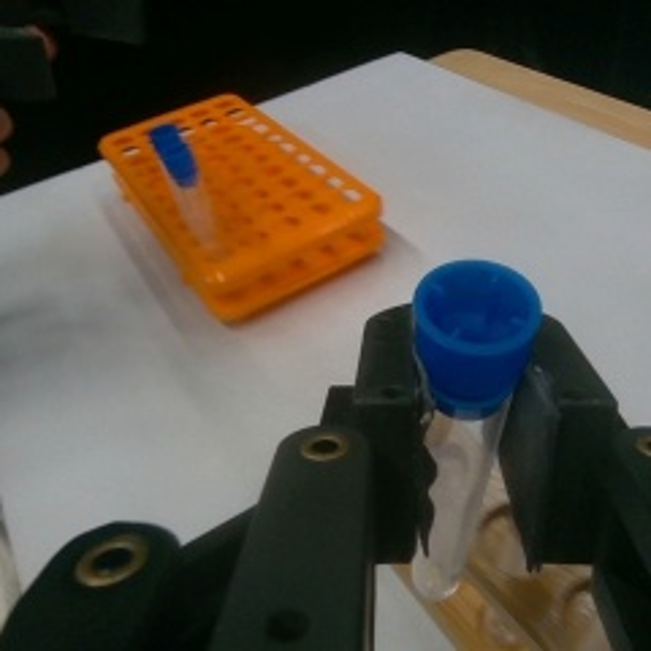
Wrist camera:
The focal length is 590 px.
> If a box is put right beside the blue-capped test tube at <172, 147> on its left-hand side in the picture, is it horizontally closer to the blue cap at <476, 299> than the blue-capped test tube is?
No
> Using column numbers that increase to the right, is the column of the blue-capped test tube the bigger number compared with the blue cap at <476, 299>?
No
> In a nearest-first ordering of the blue-capped test tube and the blue cap at <476, 299> by distance from the camera, would placing the blue cap at <476, 299> first be wrong or correct?
Correct
> If a grayscale depth render shows close things white and distant things black, which would be whiter, the blue cap at <476, 299> or the blue-capped test tube?
The blue cap
